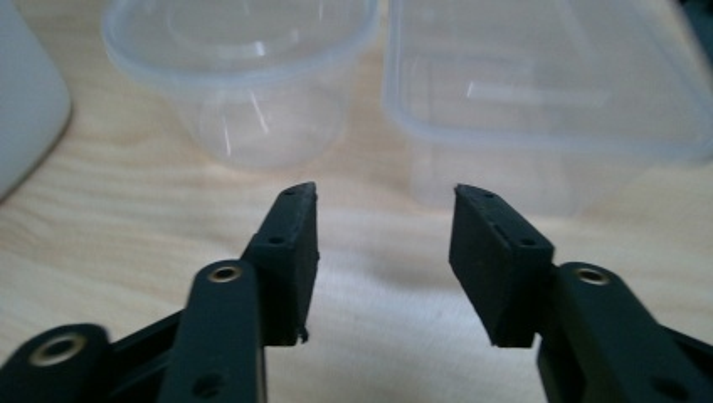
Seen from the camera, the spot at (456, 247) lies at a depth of 0.102 m.
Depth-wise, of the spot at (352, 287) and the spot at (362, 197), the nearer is the spot at (352, 287).
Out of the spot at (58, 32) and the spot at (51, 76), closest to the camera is the spot at (51, 76).
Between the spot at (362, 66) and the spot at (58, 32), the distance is 0.229 m.
